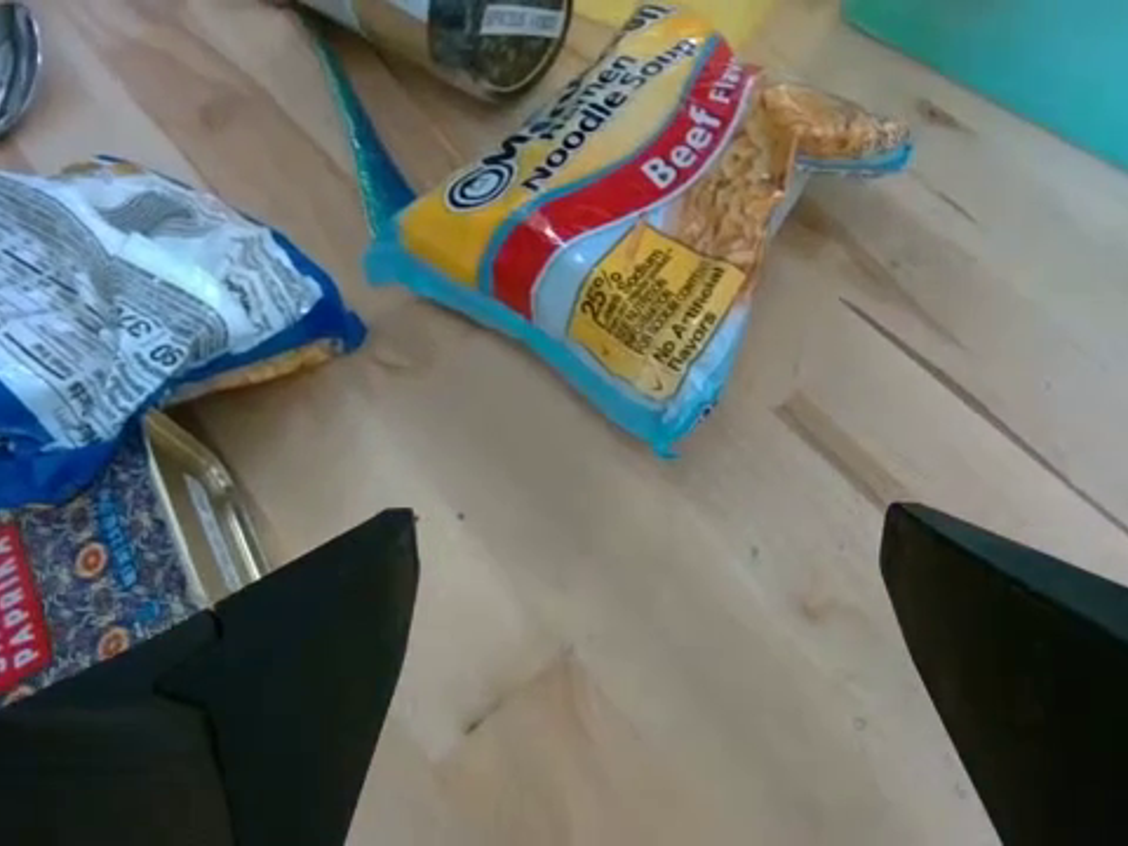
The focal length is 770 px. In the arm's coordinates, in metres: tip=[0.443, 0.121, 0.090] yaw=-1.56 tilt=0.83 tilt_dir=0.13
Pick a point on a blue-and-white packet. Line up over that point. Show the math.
Blue-and-white packet: at (74, 269)
Going straight down, the gripper lands at: (687, 656)
Gap right in the image ~ -0.153 m
Gap up in the image ~ 0.091 m
Image right, in the arm's axes = (cos(yaw), sin(yaw)) = (cos(-1.56), sin(-1.56)) = (0.011, -1.000)
Image up, in the arm's axes = (-sin(yaw), cos(yaw)) = (1.000, 0.011)
Move = gap right * image right + gap up * image up = -0.153 * (0.011, -1.000) + 0.091 * (1.000, 0.011) = (0.089, 0.154) m
New position = tip + move = (0.443, 0.121) + (0.089, 0.154) = (0.532, 0.275) m
Length of the move = sqrt(0.089**2 + 0.154**2) = 0.178 m
Lined up already (within 0.02 m)? 0.178 >= 0.02, so no
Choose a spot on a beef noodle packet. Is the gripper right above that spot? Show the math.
Beef noodle packet: at (614, 224)
Going straight down, the gripper lands at: (687, 656)
Gap right in the image ~ -0.013 m
Gap up in the image ~ 0.101 m
Image right, in the arm's axes = (cos(yaw), sin(yaw)) = (cos(-1.56), sin(-1.56)) = (0.011, -1.000)
Image up, in the arm's axes = (-sin(yaw), cos(yaw)) = (1.000, 0.011)
Move = gap right * image right + gap up * image up = -0.013 * (0.011, -1.000) + 0.101 * (1.000, 0.011) = (0.101, 0.014) m
New position = tip + move = (0.443, 0.121) + (0.101, 0.014) = (0.544, 0.135) m
Length of the move = sqrt(0.101**2 + 0.014**2) = 0.102 m
Lined up (within 0.02 m)? 0.102 >= 0.02, so no
